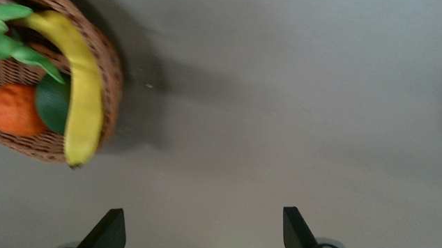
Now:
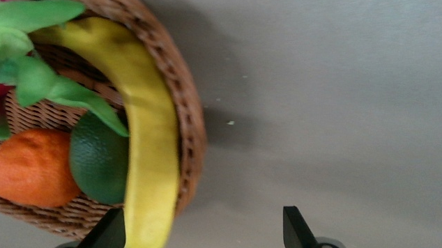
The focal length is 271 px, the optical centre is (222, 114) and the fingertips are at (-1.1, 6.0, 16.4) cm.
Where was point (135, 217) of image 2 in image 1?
[72, 134]
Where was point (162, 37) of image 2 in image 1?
[86, 27]
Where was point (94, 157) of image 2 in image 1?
[51, 101]
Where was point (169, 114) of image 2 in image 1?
[95, 74]
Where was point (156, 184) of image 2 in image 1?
[86, 117]
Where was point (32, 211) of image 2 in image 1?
[13, 141]
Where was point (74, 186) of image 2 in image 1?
[40, 122]
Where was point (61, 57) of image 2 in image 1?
[33, 35]
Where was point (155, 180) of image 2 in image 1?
[86, 114]
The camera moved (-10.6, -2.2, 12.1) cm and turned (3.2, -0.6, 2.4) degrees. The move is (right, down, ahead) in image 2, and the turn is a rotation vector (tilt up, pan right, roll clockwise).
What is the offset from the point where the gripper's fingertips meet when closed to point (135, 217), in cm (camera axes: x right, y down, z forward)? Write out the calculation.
Same point in image 1: (72, 134)
Lens distortion: small
With the camera's turn undone = (72, 134) rotated by (-3.2, 0.6, -2.4) degrees = (76, 155)
Disparity in y = 155 - 217 = -62 px
Pixels from centre = 155 - 114 = 41 px
Depth = (focal length · move down - pixels from centre · move ahead) / disparity = (271 · (-2.2) - 41 · 12.1) / (-62) = (-596.2 - 496.1) / (-62) = -1092.3 / (-62) = 17.6 cm
Right of the camera = (x - centre x) · depth / focal length = (135 - 222) · 17.6 / 271 = -5.7 cm
Down from the camera = (y - centre y) · depth / focal length = (217 - 114) · 17.6 / 271 = 6.7 cm
From the fingertips = (right, down, depth) - fingertips = (-5.7, 6.7, 17.6) - (-1.1, 6.0, 16.4) = (-4.6, 0.7, 1.2) cm
Would the fingertips close on that exact spot? maybe
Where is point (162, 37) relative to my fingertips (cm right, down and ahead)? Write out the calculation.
Same point in image 1: (86, 27)
Lens distortion: small
With the camera's turn undone = (86, 27) rotated by (-3.2, 0.6, -2.4) degrees = (88, 49)
Disparity in x = 88 - 162 = -74 px
Pixels from centre = 88 - 222 = -134 px
Depth = (focal length · move right - pixels from centre · move ahead) / disparity = (271 · (-10.6) - (-134) · 12.1) / (-74) = (-2872.6 - (-1621.4)) / (-74) = -1251.2 / (-74) = 16.9 cm
Right of the camera = (x - centre x) · depth / focal length = (162 - 222) · 16.9 / 271 = -3.7 cm
Down from the camera = (y - centre y) · depth / focal length = (37 - 114) · 16.9 / 271 = -4.8 cm
From the fingertips = (right, down, depth) - fingertips = (-3.7, -4.8, 16.9) - (-1.1, 6.0, 16.4) = (-2.6, -10.8, 0.5) cm
Would the fingertips close on that exact spot? no
